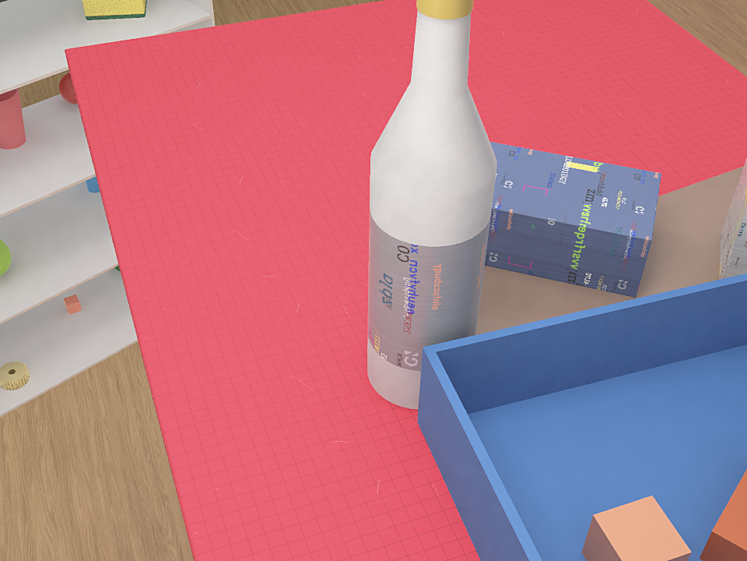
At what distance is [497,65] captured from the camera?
40.17 inches

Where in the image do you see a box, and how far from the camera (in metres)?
(571, 219), 0.717 metres

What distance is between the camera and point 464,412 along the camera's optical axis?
554 millimetres

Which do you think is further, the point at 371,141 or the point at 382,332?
the point at 371,141

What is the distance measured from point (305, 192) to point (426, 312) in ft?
0.95

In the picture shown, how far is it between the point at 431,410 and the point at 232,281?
0.23 m

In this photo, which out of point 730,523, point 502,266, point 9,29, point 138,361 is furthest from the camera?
point 138,361

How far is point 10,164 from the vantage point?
1.60 meters

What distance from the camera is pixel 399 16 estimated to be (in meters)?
1.10

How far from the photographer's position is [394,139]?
0.53 meters

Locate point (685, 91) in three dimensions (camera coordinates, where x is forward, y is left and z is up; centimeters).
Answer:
(98.4, -33.2, 20.1)

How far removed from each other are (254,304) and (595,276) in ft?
0.90

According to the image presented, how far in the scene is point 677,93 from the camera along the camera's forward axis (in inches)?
38.66

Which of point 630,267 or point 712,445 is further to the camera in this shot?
point 630,267

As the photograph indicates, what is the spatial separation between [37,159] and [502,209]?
1.14 m

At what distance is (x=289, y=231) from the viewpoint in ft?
2.63

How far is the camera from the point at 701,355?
0.69 metres

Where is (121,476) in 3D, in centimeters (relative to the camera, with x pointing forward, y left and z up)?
(163.1, 44.4, -34.5)
